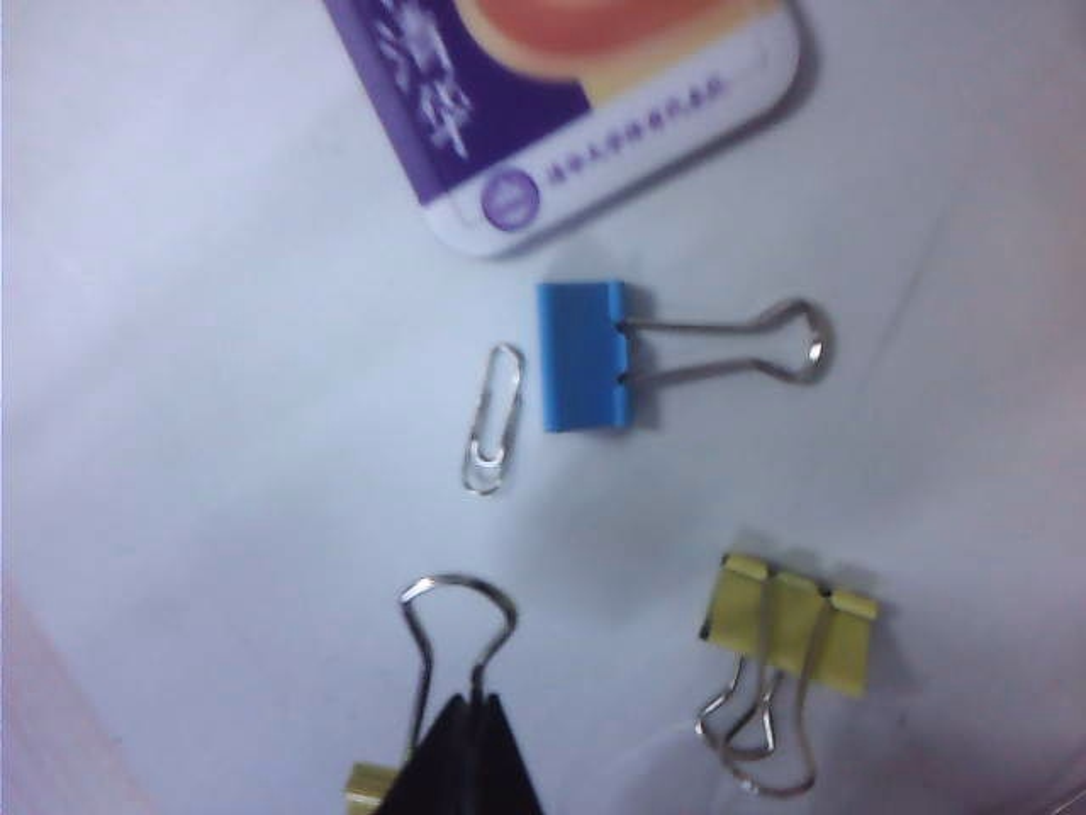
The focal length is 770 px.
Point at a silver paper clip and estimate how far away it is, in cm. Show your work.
Position in the image: (491, 420)
Endpoints: (477, 494), (513, 345)
Apparent size = sqrt((513 - 477)^2 + (494 - 345)^2) = 153 px
Actual size: about 2.9 cm
Distance from the camera = focal length * actual size / apparent size = 770 * 2.9 / 153 = 14.6 cm
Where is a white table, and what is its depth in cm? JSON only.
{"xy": [206, 510], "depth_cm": 15.8}
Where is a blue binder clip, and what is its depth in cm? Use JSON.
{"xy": [587, 355], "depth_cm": 13.2}
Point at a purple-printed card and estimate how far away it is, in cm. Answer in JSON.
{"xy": [577, 101], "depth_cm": 13.2}
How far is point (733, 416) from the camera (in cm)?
13.5
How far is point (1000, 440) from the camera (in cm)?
12.7
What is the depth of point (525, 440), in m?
0.14
